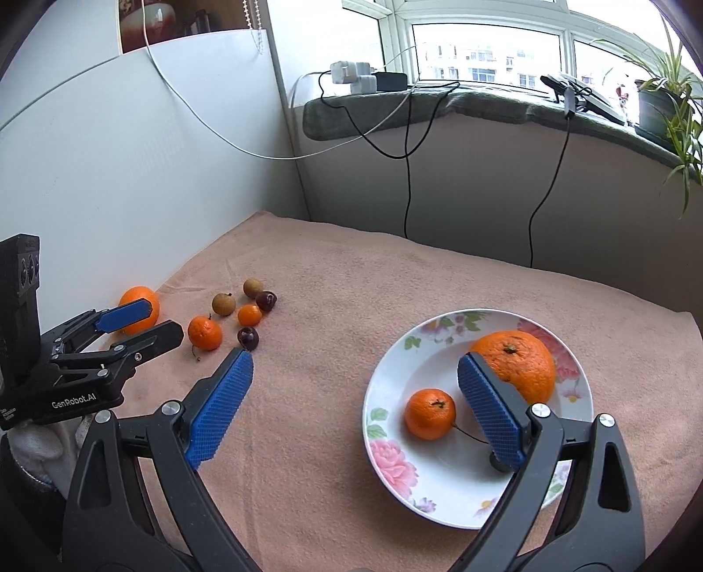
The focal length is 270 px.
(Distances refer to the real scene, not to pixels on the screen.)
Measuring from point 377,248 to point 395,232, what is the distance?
7.30 inches

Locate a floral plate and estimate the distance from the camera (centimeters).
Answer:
(444, 493), 12.3 centimeters

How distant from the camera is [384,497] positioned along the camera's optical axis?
140 mm

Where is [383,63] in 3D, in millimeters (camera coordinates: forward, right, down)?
(867, 125, -898)

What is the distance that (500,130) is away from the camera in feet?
1.031

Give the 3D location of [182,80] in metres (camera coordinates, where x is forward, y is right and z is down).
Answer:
(0.279, -0.273, -0.314)

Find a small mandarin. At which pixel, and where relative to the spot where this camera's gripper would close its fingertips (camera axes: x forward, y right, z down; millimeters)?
(429,414), offset (27, 49, 53)

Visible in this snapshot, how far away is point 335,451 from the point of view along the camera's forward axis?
17.3cm

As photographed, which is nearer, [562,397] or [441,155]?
[562,397]

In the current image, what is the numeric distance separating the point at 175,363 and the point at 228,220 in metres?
0.294

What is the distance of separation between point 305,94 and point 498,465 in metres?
0.668

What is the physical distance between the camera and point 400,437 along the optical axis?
0.532ft

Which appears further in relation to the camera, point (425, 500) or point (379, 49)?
point (379, 49)

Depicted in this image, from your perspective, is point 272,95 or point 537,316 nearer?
point 537,316

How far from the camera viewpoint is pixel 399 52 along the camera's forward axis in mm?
828

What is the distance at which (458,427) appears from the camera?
170 millimetres

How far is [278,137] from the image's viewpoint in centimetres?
50.5

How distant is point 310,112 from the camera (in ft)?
1.506

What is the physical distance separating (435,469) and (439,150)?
41.9 centimetres
